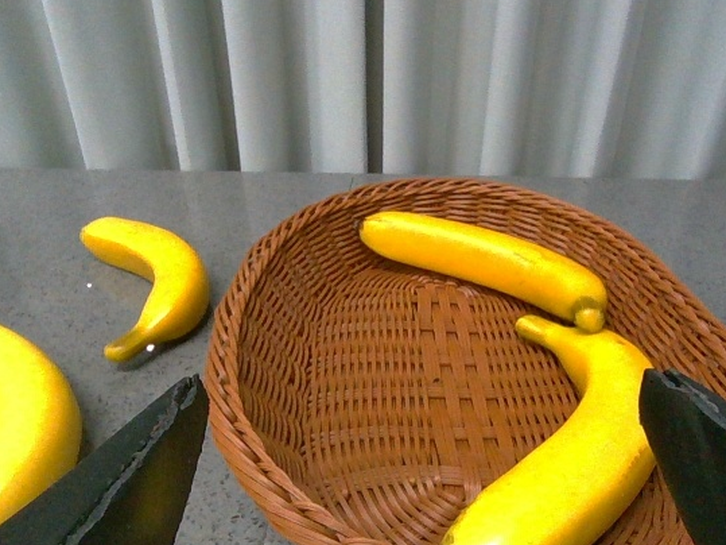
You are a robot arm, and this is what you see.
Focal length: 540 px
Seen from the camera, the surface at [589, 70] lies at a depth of 58.6 centimeters.
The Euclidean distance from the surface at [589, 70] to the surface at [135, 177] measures 53.2 centimeters.
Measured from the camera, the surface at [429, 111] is 62.6 centimeters away.
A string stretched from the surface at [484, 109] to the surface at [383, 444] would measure 45.8 centimeters.
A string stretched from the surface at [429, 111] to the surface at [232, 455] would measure 51.6 centimeters.
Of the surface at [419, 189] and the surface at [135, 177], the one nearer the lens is the surface at [419, 189].
